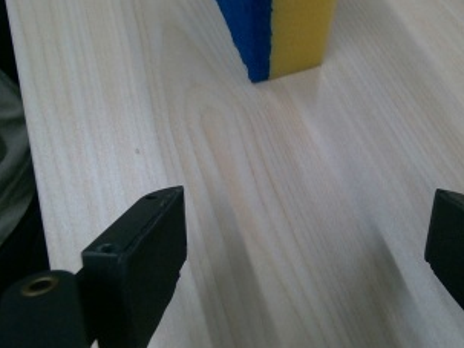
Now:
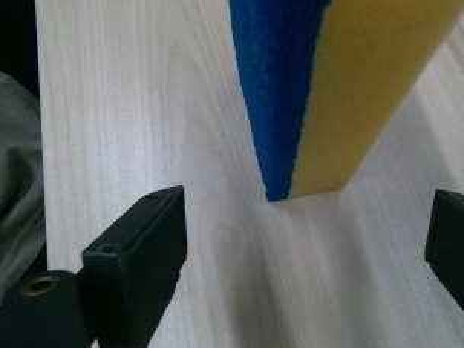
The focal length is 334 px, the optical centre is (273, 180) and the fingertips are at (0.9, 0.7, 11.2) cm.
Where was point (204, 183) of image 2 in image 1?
[186, 76]
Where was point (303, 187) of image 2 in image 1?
[282, 68]
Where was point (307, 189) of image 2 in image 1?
[286, 69]
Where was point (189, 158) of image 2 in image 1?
[168, 58]
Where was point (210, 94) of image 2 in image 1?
[182, 3]
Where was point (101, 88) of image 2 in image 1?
[73, 9]
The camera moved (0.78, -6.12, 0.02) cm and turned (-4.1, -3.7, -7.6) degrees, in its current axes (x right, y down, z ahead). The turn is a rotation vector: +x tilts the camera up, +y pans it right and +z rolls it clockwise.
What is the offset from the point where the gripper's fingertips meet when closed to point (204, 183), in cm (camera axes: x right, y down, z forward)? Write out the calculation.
Same point in image 1: (186, 76)
Lens distortion: small
Corrected for the turn = (186, 76) rotated by (4.1, 3.7, 7.6) degrees = (223, 41)
Disparity in y = 41 − 183 = -142 px
Pixels from centre = 41 − 180 = -139 px
Depth = (focal length × move down − pixels from centre × move ahead) ÷ disparity = (334 × (-6.12) − (-139) × 0.02) ÷ (-142) = (-2044.08 − (-2.78)) ÷ (-142) = -2041.3 ÷ (-142) = 14.4 cm
Right of the camera = (x − centre x) × depth ÷ focal length = (204 − 273) × 14.4 ÷ 334 = -3.0 cm
Down from the camera = (y − centre y) × depth ÷ focal length = (183 − 180) × 14.4 ÷ 334 = 0.1 cm
Offset = (right, down, depth) − fingertips = (-3.0, 0.1, 14.4) − (0.9, 0.7, 11.2) = (-3.9, -0.6, 3.2) cm
Between the fingers? no
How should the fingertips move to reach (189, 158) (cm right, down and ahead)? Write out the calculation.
Same point in image 1: (168, 58)
Lens distortion: small
Corrected for the turn = (168, 58) rotated by (4.1, 3.7, 7.6) degrees = (207, 21)
Disparity in y = 21 − 158 = -137 px
Pixels from centre = 21 − 180 = -159 px
Depth = (focal length × move down − pixels from centre × move ahead) ÷ disparity = (334 × (-6.12) − (-159) × 0.02) ÷ (-137) = (-2044.08 − (-3.18)) ÷ (-137) = -2040.9 ÷ (-137) = 14.9 cm
Right of the camera = (x − centre x) × depth ÷ focal length = (189 − 273) × 14.9 ÷ 334 = -3.7 cm
Down from the camera = (y − centre y) × depth ÷ focal length = (158 − 180) × 14.9 ÷ 334 = -1.0 cm
Offset = (right, down, depth) − fingertips = (-3.7, -1.0, 14.9) − (0.9, 0.7, 11.2) = (-4.6, -1.7, 3.7) cm
Between the fingers? no
